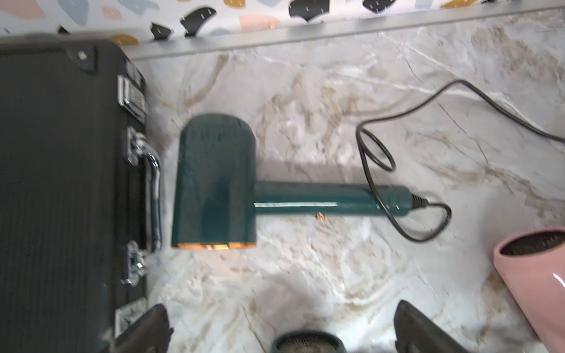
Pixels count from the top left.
camera to the surface at 176,310 distance pls
I need it in m.
0.224 metres
What's the length of the vector from the surface at 76,290 to the surface at 214,191, in m?
0.124 metres
Quick one: depth of the surface at 76,290, in m?
0.168 metres
How far is the surface at 354,132 located from the surface at 337,16, in m?
0.159 metres
Where along the depth axis is the surface at 354,132, counting from the camera, in m?
0.277 metres
I need the actual distance from the surface at 176,310 to the surface at 486,57, not the on-screen one. I need it in m.
0.481 metres
Guess how far the surface at 214,191 is from the lens. I need it in m.
0.190 metres
